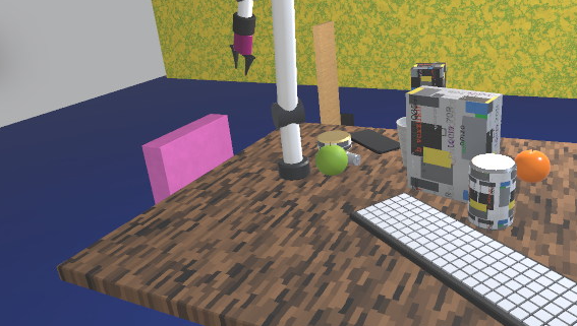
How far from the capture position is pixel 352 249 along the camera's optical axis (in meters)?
0.750

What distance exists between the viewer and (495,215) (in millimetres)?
733

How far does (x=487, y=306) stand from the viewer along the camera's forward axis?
574 mm

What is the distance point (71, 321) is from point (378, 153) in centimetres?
145.9

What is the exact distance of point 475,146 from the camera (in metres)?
0.785

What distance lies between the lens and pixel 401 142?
0.998 m

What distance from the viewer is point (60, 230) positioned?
2618 millimetres

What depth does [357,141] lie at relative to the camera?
1.174 metres

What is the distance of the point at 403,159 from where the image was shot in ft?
3.342

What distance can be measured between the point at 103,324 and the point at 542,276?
5.550 feet

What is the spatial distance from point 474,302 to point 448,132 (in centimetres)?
32.6

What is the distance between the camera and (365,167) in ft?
3.414

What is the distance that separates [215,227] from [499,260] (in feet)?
1.591

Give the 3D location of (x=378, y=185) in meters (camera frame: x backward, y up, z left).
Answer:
(-0.949, -0.046, -0.186)

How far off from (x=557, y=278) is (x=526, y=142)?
55.4cm

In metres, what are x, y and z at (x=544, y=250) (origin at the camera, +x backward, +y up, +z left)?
(-0.683, -0.134, -0.390)

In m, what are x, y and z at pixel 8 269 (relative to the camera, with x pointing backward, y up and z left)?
(-2.312, -0.492, 1.289)
